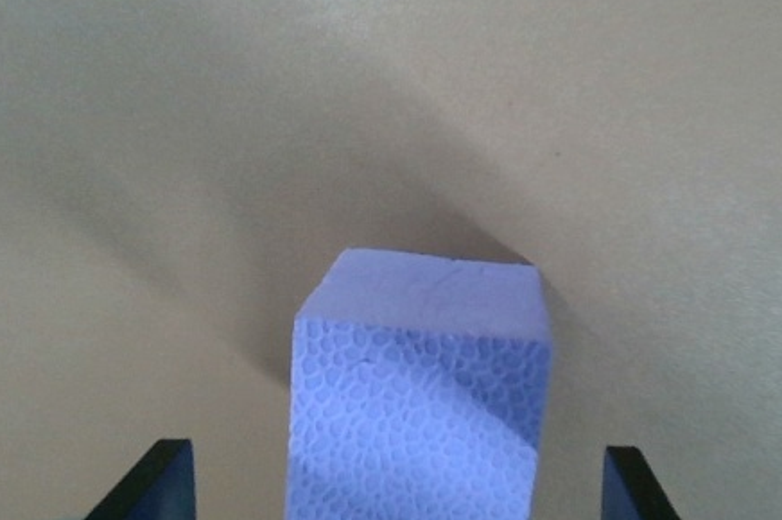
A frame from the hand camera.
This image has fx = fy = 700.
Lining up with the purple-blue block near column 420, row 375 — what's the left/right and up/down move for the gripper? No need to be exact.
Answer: right by 1 centimeter and up by 3 centimeters
